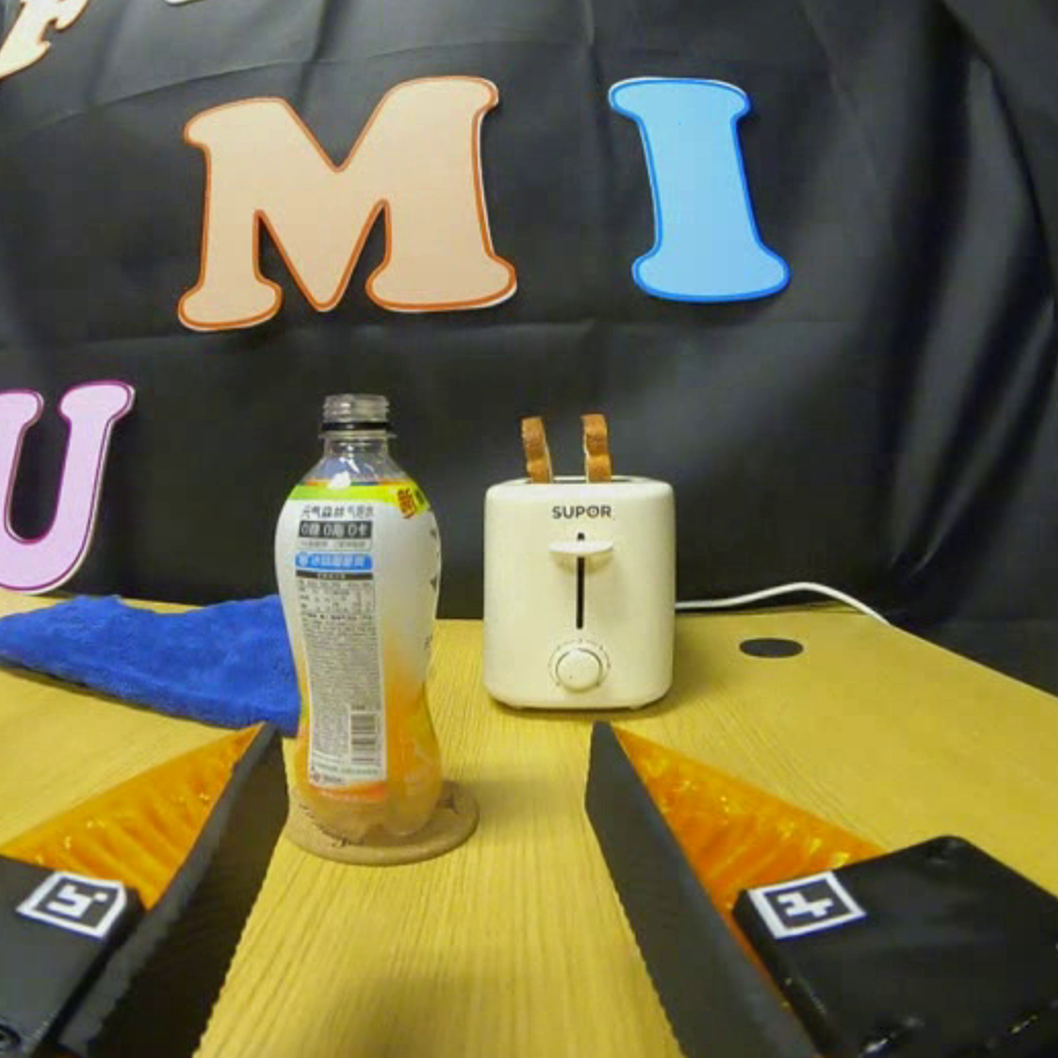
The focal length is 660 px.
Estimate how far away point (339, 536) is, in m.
0.228
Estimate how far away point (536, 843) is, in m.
0.246
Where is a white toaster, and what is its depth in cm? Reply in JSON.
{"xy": [581, 536], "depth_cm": 39.9}
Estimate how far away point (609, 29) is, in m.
0.708
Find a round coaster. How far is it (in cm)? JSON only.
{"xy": [454, 819], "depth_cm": 26.5}
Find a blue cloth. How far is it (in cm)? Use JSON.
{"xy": [197, 665], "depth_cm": 43.3}
